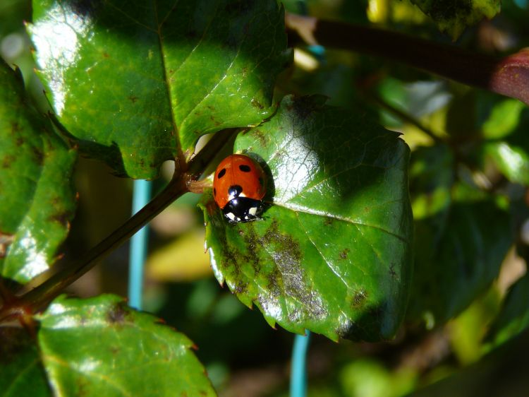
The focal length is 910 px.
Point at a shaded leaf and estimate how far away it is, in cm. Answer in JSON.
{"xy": [322, 224], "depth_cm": 9.8}
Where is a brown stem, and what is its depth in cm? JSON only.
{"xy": [100, 249], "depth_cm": 9.6}
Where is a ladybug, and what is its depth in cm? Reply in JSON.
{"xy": [239, 188], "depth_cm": 9.9}
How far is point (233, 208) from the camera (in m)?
0.103
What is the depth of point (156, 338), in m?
0.097
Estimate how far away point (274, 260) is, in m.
0.097
